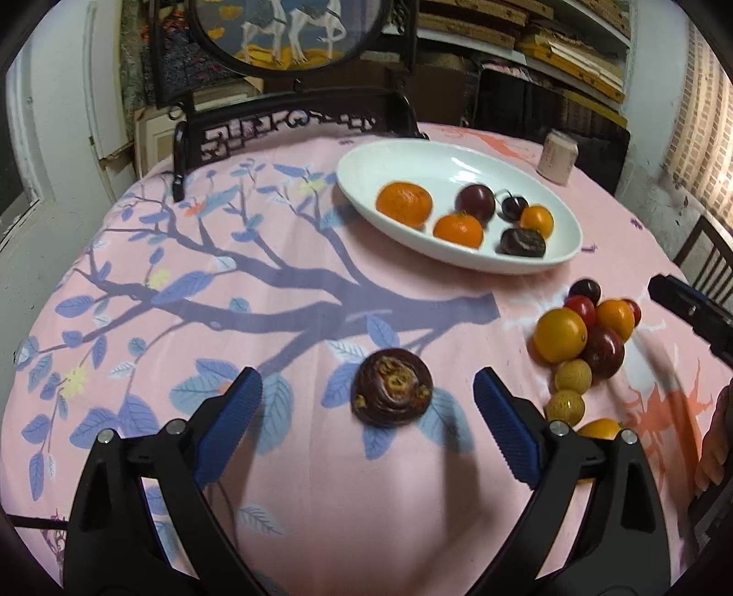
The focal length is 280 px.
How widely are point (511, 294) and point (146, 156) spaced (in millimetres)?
1419

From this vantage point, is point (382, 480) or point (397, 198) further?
point (397, 198)

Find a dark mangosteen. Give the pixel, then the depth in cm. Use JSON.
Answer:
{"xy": [393, 388], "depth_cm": 12.3}

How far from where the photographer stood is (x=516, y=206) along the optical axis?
0.244 meters

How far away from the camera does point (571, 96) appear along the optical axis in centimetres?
81.2

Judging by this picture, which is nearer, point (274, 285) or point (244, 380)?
point (244, 380)

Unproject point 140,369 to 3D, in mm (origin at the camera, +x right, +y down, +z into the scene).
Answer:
(-145, 50, 132)

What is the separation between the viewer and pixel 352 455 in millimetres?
117

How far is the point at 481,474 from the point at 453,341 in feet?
0.267

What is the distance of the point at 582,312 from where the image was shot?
0.155m

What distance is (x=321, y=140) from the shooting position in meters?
0.405

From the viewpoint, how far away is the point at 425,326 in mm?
171

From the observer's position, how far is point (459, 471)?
11.1 cm

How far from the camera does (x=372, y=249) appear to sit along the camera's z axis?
21.7 centimetres

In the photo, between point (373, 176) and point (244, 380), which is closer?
point (244, 380)

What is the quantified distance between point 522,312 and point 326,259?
15.0 cm

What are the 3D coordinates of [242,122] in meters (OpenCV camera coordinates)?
(-0.177, -0.239, 0.321)

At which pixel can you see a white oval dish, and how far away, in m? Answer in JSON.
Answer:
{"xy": [541, 264], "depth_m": 0.166}

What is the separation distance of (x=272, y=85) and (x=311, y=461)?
1.212 meters
